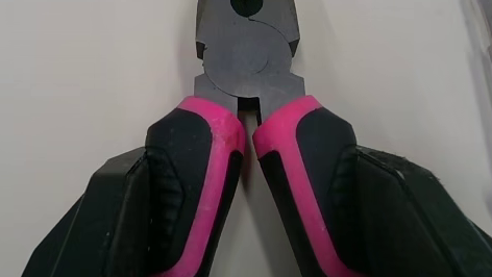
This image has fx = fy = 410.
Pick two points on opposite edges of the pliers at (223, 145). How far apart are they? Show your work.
Actual size ≈ 4.3 cm
Opposite edges: (146, 145), (354, 145)
Apparent size = 354 - 146 = 208 px
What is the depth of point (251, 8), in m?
0.10
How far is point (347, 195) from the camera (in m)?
0.08
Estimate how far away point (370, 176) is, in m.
0.07
